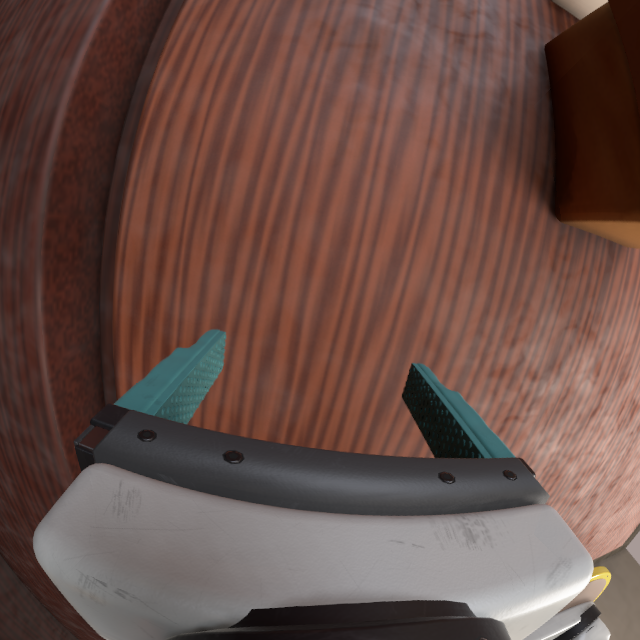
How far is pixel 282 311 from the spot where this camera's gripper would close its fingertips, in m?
0.091

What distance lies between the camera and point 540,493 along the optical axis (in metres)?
0.059

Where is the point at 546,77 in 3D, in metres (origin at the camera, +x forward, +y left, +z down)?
(0.206, -0.244, -0.261)

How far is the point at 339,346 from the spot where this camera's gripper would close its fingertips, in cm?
8.9

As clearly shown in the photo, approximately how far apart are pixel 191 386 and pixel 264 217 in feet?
0.536

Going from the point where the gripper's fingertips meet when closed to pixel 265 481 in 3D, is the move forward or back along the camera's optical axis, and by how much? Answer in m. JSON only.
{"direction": "back", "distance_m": 0.126}

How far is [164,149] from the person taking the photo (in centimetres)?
22.5

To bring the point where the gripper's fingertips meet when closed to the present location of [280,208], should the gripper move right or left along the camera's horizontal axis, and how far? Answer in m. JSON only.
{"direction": "left", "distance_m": 0.030}

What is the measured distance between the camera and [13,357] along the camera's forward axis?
19.4 centimetres

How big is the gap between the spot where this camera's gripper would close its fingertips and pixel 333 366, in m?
0.094

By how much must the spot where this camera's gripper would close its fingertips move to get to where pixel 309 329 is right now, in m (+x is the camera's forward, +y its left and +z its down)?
(0.083, 0.007, -0.019)

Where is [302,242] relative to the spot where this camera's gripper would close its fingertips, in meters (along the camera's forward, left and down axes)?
(0.065, 0.013, -0.090)

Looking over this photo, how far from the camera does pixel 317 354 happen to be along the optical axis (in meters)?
0.272

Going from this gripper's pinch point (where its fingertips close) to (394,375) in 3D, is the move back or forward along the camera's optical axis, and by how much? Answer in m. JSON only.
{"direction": "forward", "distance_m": 0.095}

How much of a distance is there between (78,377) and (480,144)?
44.6 centimetres

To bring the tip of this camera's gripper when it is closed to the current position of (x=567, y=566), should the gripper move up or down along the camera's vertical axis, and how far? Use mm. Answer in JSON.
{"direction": "down", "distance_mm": 21}

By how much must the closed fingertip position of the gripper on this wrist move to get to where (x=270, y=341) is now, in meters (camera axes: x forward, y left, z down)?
(0.085, 0.041, -0.009)

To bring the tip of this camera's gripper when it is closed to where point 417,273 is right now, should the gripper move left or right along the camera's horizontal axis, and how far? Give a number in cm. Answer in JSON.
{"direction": "right", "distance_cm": 8.4}

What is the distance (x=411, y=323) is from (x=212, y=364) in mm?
177

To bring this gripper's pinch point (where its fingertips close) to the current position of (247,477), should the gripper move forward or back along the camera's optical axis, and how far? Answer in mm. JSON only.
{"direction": "back", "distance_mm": 126}
